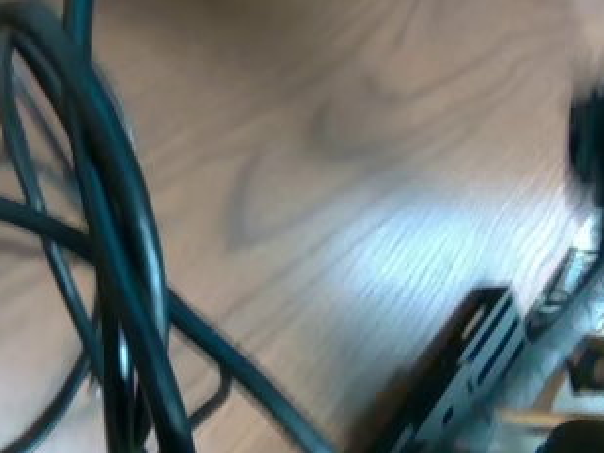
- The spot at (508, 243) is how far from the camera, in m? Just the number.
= 0.607
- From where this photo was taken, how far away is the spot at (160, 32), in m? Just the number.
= 0.337
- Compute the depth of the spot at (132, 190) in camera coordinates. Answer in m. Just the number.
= 0.084
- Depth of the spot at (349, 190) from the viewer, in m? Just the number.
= 0.443
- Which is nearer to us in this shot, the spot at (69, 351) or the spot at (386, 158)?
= spot at (69, 351)
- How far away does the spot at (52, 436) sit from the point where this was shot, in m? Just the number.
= 0.265
